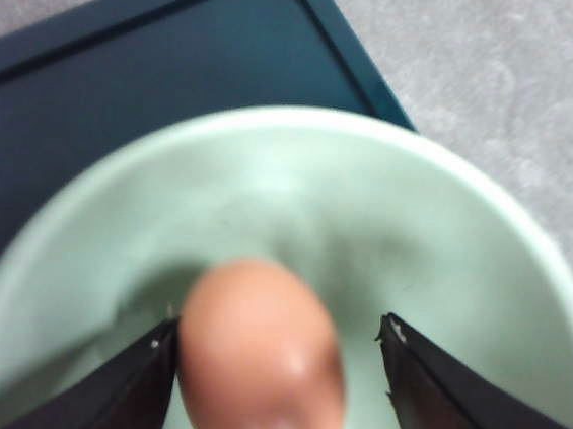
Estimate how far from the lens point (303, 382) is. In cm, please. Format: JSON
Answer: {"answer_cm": 10.0}
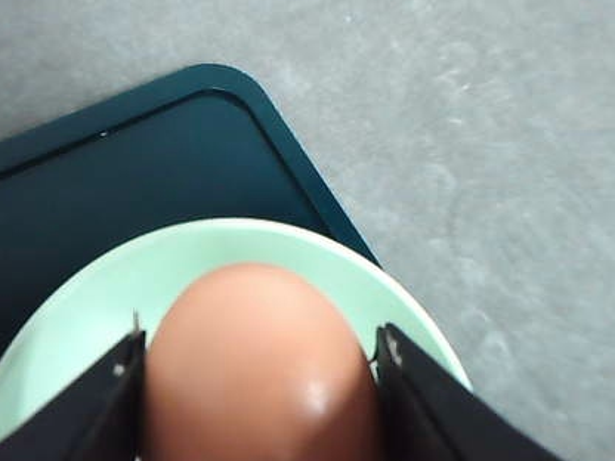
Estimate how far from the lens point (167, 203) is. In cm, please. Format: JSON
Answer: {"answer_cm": 26.0}
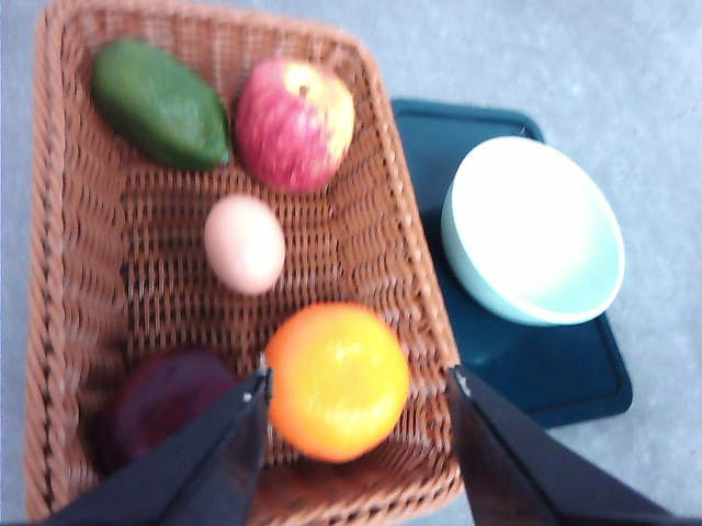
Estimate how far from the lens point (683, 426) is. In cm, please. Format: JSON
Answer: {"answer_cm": 39.9}
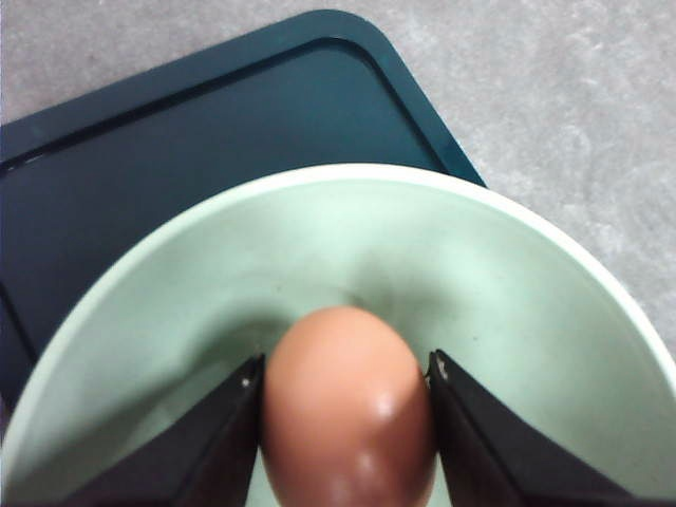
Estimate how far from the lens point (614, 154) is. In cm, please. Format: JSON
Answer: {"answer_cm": 20.0}
